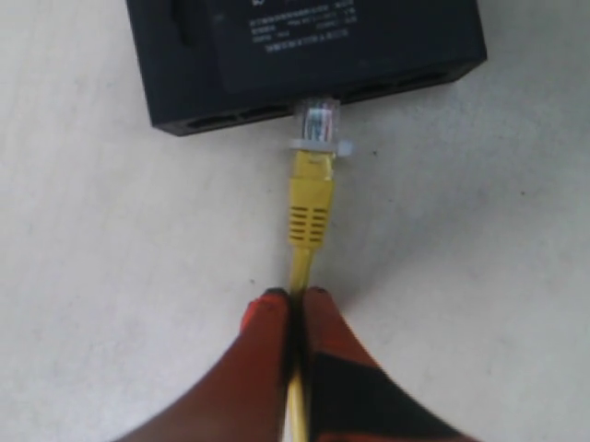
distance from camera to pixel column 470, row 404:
13 centimetres
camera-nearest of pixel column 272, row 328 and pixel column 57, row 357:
pixel column 272, row 328
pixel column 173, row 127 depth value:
12 centimetres
